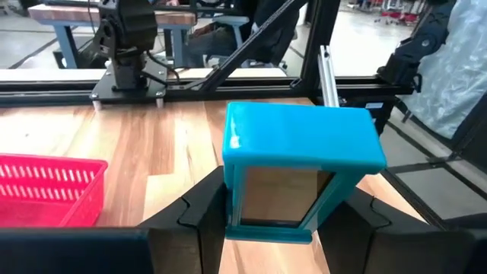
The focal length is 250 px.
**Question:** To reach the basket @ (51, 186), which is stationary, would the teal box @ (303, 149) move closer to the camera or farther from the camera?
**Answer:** farther

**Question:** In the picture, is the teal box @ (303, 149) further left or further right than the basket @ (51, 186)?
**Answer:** right

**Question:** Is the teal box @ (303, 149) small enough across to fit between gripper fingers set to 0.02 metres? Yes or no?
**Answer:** no

